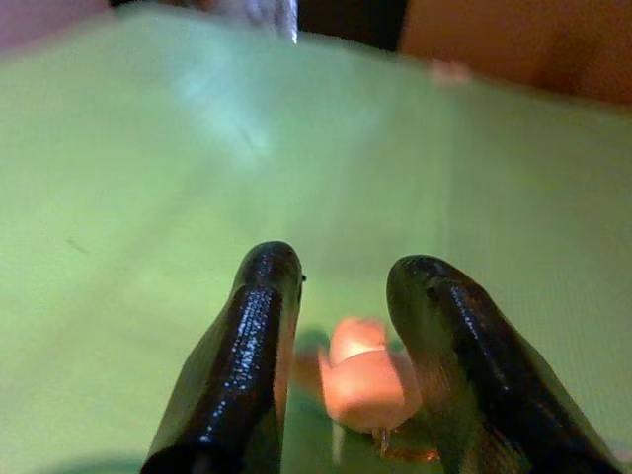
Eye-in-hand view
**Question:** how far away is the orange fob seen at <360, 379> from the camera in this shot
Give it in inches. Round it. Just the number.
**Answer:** 5

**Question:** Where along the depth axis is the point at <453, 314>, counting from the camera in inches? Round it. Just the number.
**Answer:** 3

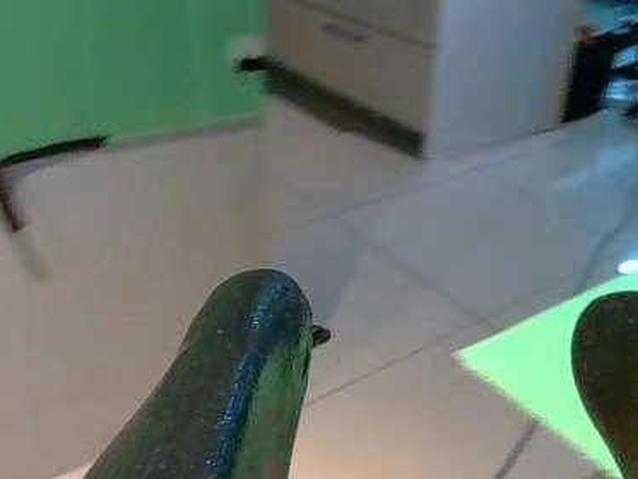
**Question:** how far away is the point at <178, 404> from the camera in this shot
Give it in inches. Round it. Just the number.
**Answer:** 3

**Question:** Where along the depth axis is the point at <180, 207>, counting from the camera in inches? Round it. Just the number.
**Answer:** 35

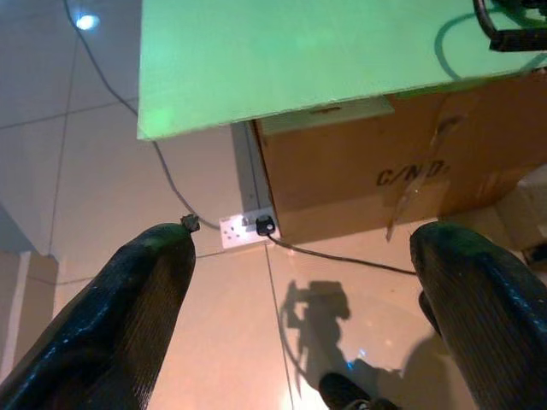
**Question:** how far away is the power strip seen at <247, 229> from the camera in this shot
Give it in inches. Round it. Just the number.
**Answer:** 32

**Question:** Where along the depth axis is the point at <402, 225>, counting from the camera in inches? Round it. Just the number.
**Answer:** 32

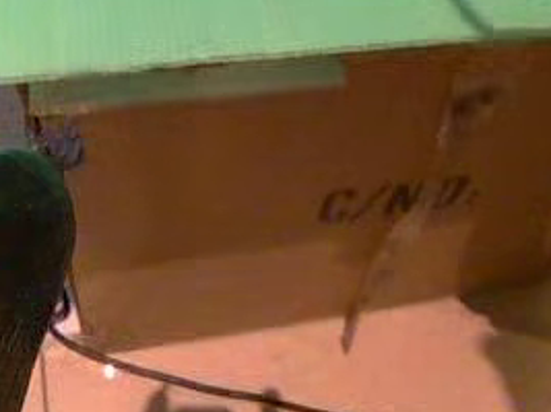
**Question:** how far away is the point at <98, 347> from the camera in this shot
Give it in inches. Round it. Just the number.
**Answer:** 30

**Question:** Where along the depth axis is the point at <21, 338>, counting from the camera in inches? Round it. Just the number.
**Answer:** 3

